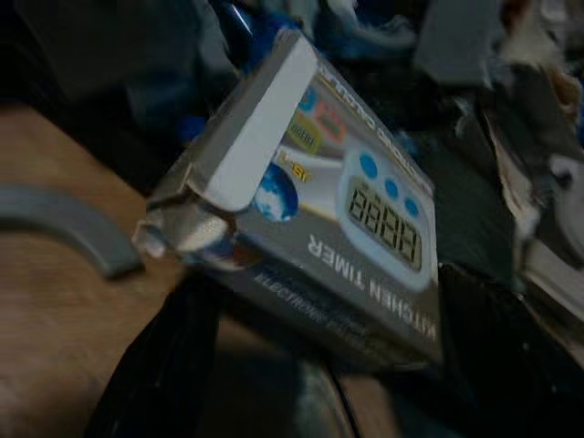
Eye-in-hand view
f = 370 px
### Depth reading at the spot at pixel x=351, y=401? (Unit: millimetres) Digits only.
116

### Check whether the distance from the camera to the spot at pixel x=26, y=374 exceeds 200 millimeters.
nope

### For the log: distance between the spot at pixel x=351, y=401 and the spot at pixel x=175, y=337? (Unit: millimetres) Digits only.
67

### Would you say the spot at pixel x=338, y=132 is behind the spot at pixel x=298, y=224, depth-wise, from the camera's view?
yep

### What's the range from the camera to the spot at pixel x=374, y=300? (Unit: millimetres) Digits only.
86

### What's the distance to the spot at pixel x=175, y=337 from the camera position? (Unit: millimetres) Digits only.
76

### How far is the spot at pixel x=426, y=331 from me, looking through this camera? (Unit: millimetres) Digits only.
94

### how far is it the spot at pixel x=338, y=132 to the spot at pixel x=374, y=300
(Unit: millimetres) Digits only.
47

